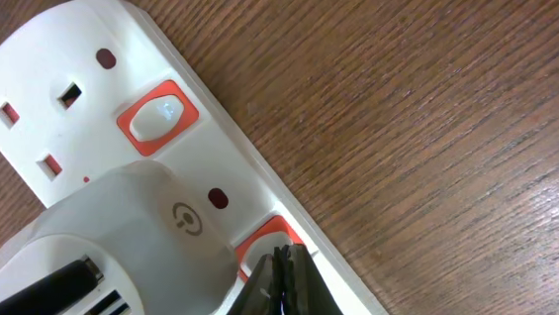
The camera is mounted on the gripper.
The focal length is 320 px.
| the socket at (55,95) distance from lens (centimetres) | 10.1 |
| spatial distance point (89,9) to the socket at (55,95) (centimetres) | 2.9 |
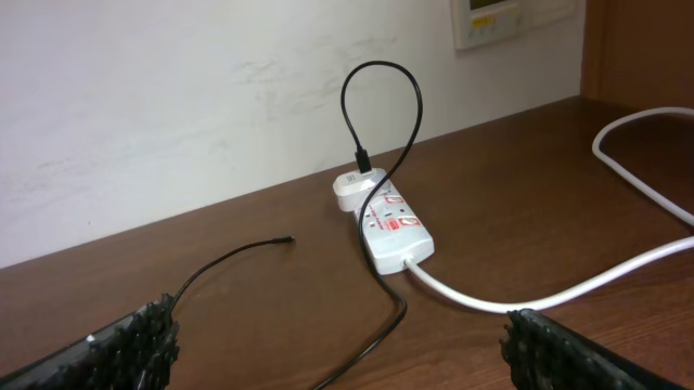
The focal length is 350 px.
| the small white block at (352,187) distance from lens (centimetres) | 42.9 |
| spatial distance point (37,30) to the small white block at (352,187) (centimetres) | 47.6 |
